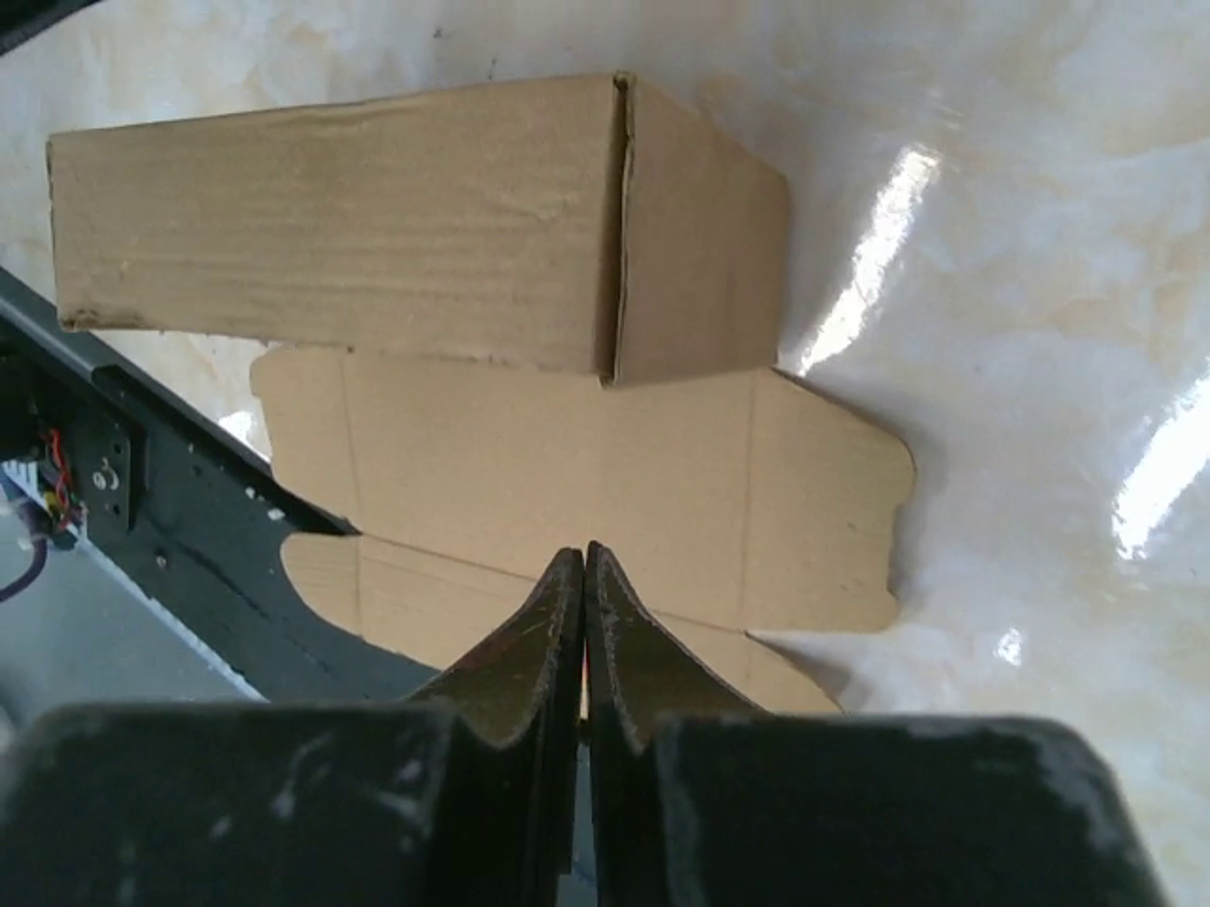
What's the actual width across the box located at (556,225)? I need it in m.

0.05 metres

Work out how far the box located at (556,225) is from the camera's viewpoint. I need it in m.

0.13 metres

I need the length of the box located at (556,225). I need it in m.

0.20 metres

